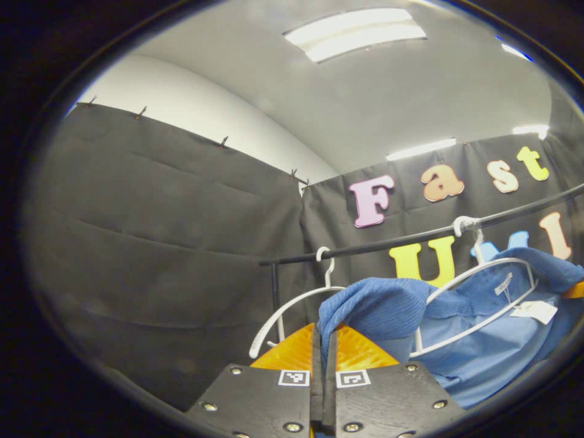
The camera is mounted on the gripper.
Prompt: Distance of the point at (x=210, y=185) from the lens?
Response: 97.7 cm

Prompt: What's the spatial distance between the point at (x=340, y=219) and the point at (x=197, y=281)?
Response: 89.5 cm

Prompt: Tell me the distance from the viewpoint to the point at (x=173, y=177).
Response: 82.4 cm

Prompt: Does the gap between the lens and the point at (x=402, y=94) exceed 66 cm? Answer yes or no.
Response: yes

